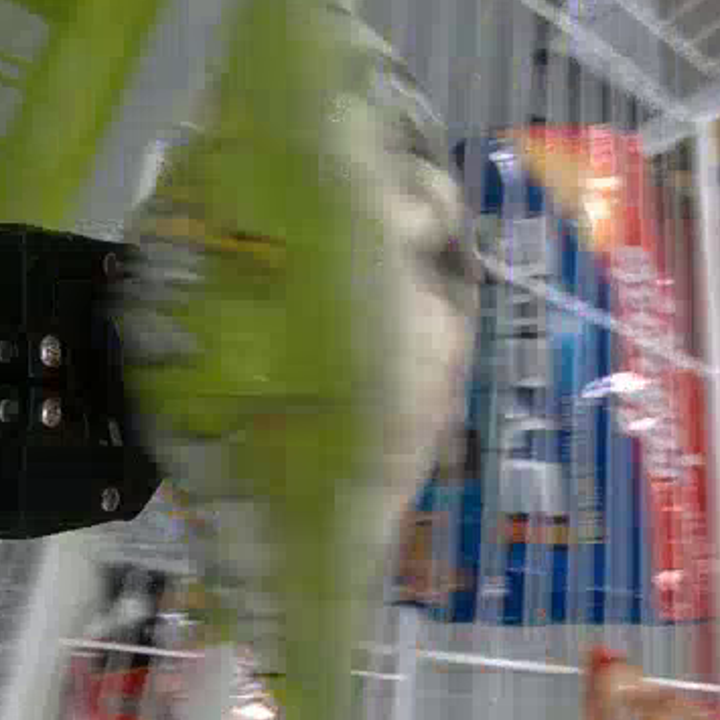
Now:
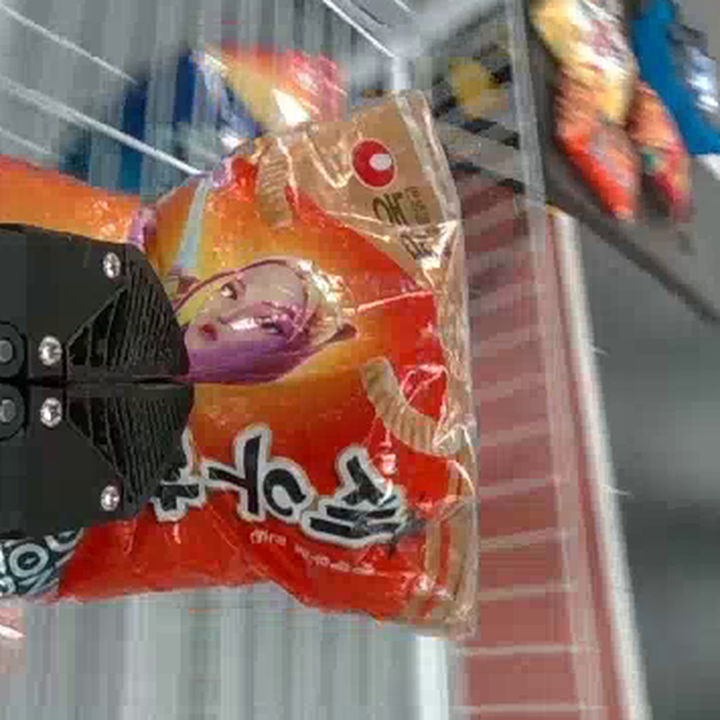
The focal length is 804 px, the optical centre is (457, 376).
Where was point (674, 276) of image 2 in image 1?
out of view
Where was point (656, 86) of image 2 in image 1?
out of view
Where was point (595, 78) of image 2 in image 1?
out of view
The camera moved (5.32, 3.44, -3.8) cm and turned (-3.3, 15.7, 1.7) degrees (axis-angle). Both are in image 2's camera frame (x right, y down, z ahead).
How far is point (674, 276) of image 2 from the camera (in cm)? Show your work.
Same point in image 1: out of view, so can't triangulate
Depth ≈ 145.1 cm
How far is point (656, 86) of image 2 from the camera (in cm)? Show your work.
Same point in image 1: out of view, so can't triangulate
Depth ≈ 156.0 cm
